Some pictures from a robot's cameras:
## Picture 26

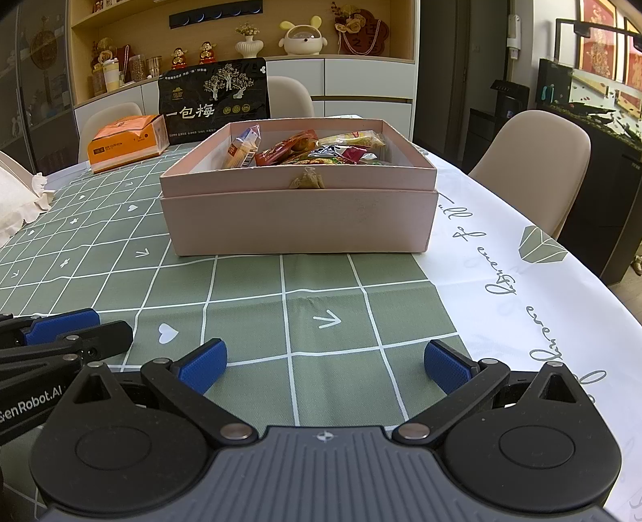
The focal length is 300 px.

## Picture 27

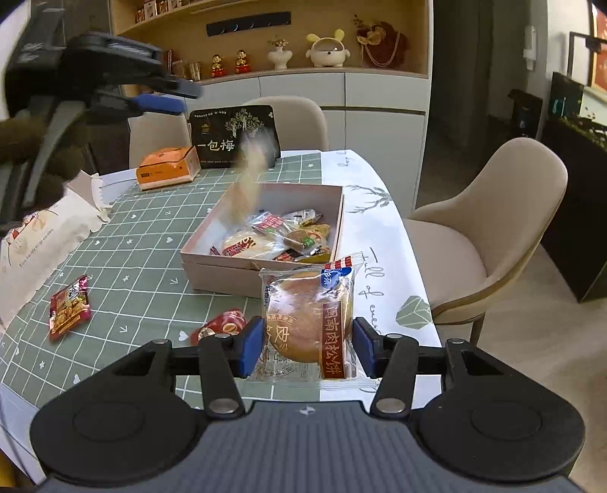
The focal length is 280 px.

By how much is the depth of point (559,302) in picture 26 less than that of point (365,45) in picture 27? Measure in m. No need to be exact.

1.03

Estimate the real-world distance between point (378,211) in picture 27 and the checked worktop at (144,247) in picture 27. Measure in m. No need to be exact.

0.43

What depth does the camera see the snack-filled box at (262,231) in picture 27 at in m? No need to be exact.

0.41

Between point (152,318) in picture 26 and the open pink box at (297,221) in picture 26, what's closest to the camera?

point (152,318) in picture 26

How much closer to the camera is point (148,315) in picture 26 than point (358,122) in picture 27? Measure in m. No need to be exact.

1.10

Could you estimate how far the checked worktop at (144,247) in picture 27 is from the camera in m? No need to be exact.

0.45

